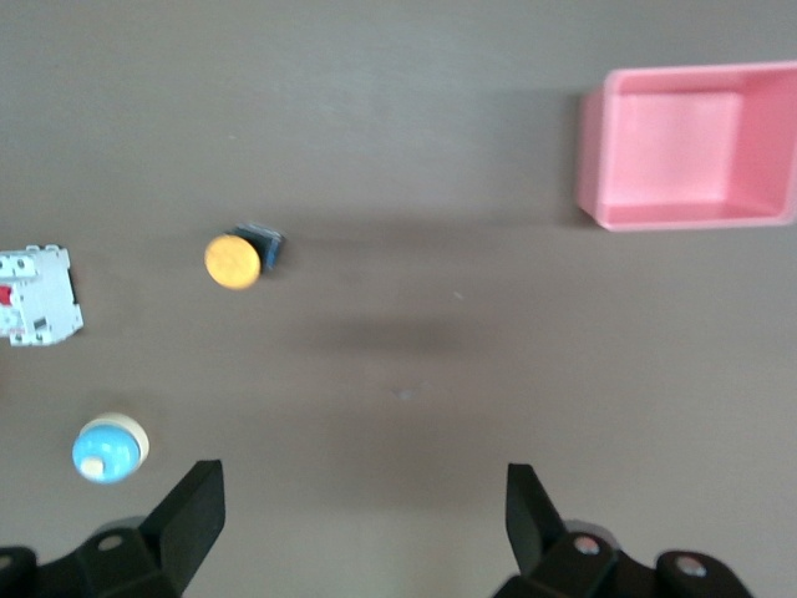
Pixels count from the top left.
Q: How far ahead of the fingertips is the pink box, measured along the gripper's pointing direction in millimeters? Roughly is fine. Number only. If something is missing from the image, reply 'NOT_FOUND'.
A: 261
